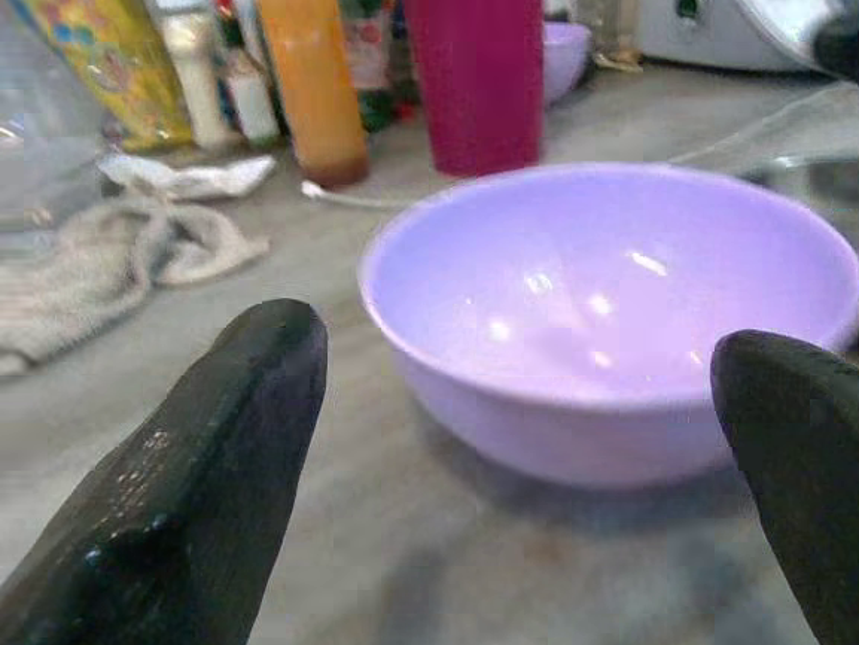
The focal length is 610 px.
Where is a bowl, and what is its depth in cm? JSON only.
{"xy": [611, 306], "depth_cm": 24.4}
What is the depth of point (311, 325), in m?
0.094
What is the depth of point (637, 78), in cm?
59.7
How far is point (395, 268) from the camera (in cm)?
20.1
